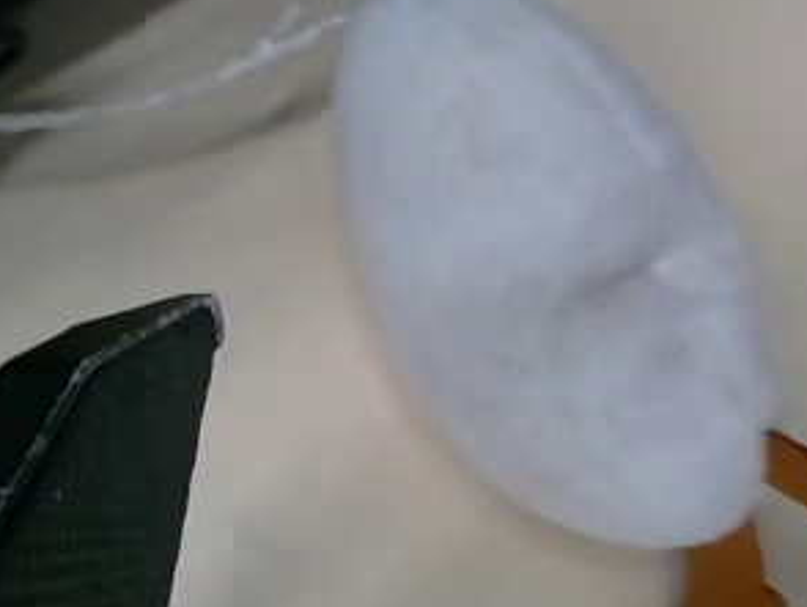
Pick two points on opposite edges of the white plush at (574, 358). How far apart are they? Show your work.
Actual size ≈ 5.1 cm
Opposite edges: (456, 454), (738, 226)
Size in pixels = √((738 − 456)² + (454 − 226)²) = 363 px
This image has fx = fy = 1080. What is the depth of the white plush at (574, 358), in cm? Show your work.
Distance from the camera = focal length × actual size ÷ size in pixels = 1080 × 5.1 ÷ 363 = 15.2 cm
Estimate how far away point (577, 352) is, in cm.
14.2
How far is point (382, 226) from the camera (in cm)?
14.8
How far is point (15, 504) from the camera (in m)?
0.06
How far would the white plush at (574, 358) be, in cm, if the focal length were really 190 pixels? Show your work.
Distance from the camera = focal length × actual size ÷ size in pixels = 190 × 5.1 ÷ 363 = 2.7 cm
